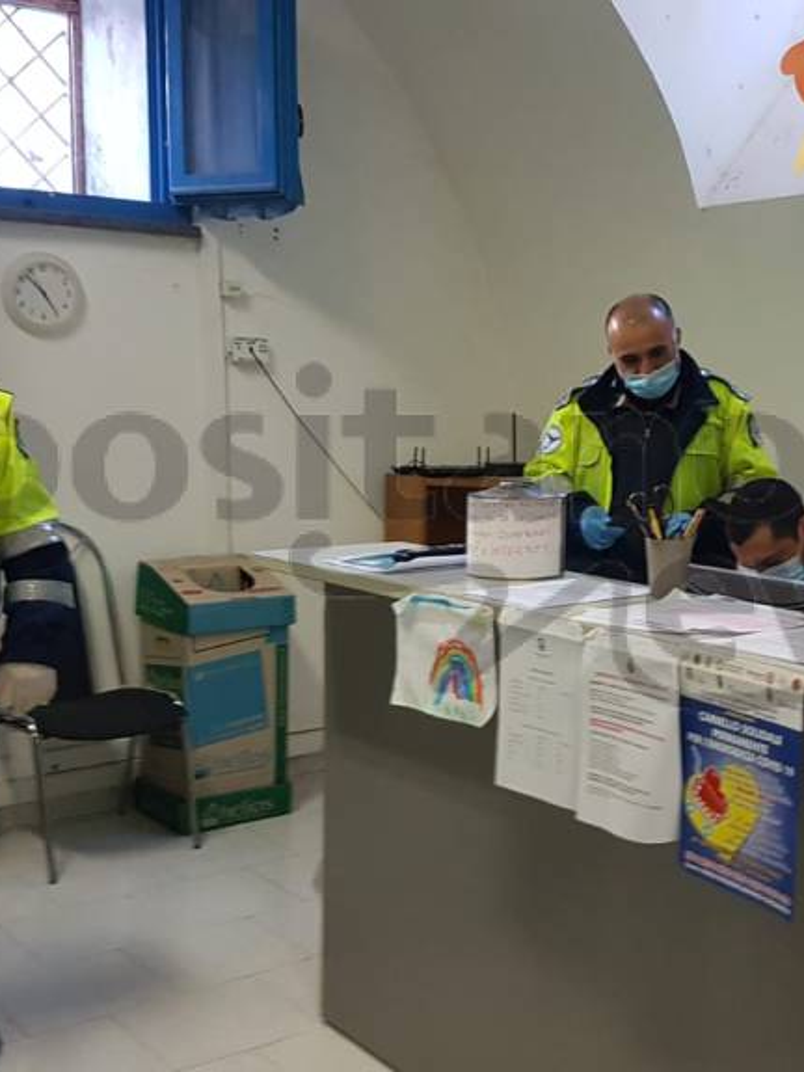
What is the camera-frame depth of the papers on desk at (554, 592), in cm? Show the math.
Edge pixels: (437, 593), (646, 588)
Real size across the view ≈ 33.6 cm
Size in pixels = √((646 − 437)² + (593 − 588)²) = 209 px
Focal length ≈ 1220 px
Depth = focal length × real size / size in pixels = 1220 × 33.6 / 209 = 196.1 cm
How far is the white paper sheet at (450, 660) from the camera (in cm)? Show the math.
Edge pixels: (445, 596), (445, 720)
Real size across the view ≈ 19.7 cm
Size in pixels = 720 − 596 = 124 px
Depth = focal length × real size / size in pixels = 1220 × 19.7 / 124 = 193.8 cm
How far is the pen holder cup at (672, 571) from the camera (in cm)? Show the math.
Edge pixels: (663, 538), (663, 597)
Real size across the view ≈ 9.6 cm
Size in pixels = 597 − 538 = 59 px
Depth = focal length × real size / size in pixels = 1220 × 9.6 / 59 = 198.5 cm
